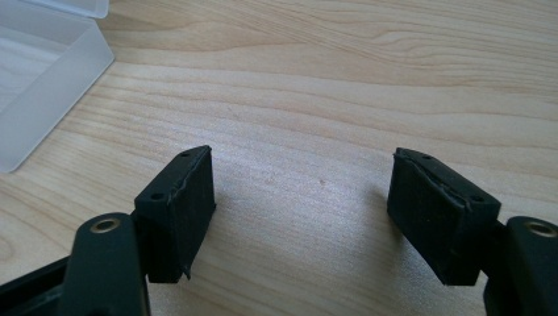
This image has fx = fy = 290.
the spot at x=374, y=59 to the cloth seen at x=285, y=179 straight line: cloth not found
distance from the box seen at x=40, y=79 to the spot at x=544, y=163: 8.0 in
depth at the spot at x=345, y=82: 5.3 in
